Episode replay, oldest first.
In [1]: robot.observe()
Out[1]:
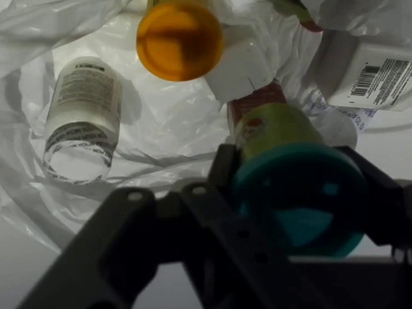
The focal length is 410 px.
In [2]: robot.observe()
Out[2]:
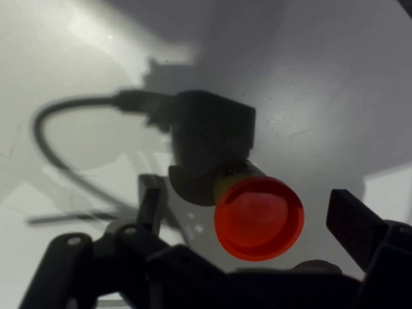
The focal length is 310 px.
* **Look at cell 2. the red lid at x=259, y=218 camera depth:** 18 centimetres.
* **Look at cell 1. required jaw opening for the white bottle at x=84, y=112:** 4 centimetres.
